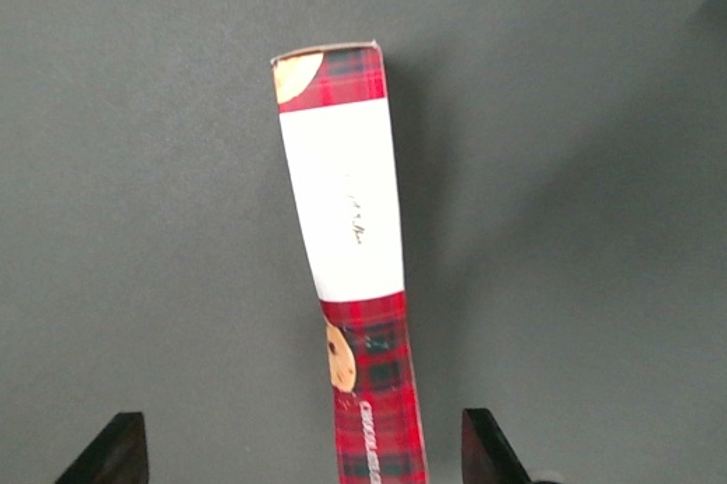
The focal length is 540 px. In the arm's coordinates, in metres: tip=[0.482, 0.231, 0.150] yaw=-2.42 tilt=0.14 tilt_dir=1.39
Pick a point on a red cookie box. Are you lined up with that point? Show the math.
Red cookie box: at (354, 315)
Spot straight below the gripper: (327, 321)
Offset right in the picture: about 0.012 m
Offset up in the picture: about 0.004 m
Picture right, in the arm's axes = (cos(yaw), sin(yaw)) = (cos(-2.42), sin(-2.42)) = (-0.751, -0.661)
Picture up, in the arm's axes = (-sin(yaw), cos(yaw)) = (0.661, -0.751)
Move = offset right * picture right + offset up * picture up = 0.012 * (-0.751, -0.661) + 0.004 * (0.661, -0.751) = (-0.006, -0.011) m
Goal = tip + move = (0.482, 0.231) + (-0.006, -0.011) = (0.476, 0.220) m
Distance to move = sqrt((-0.006)^2 + (-0.011)^2) = 0.013 m
Lined up (within 0.02 m)? 0.013 < 0.02, so yes
